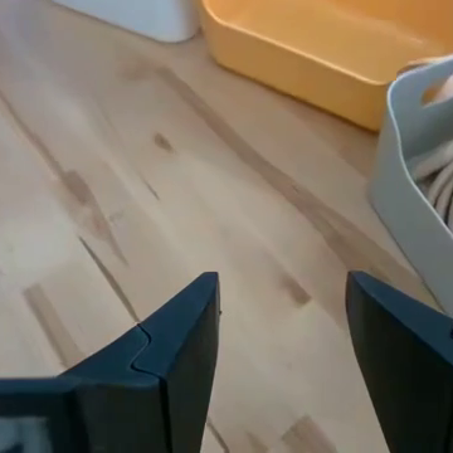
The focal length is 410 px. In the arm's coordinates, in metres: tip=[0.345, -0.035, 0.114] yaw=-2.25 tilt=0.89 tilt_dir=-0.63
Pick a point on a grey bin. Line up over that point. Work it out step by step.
Grey bin: pixel (444, 272)
Going straight down, the gripper lands at: (286, 379)
Offset right in the image: about 0.083 m
Offset up in the image: about 0.047 m
Image right, in the arm's axes = (cos(yaw), sin(yaw)) = (cos(-2.25), sin(-2.25)) = (-0.628, -0.778)
Image up, in the arm's axes = (-sin(yaw), cos(yaw)) = (0.778, -0.628)
Move = offset right * image right + offset up * image up = 0.083 * (-0.628, -0.778) + 0.047 * (0.778, -0.628) = (-0.016, -0.094) m
New position = tip + move = (0.345, -0.035) + (-0.016, -0.094) = (0.329, -0.129) m
Length of the move = sqrt((-0.016)^2 + (-0.094)^2) = 0.095 m
Lined up before the move (within 0.02 m)? 0.095 >= 0.02, so no
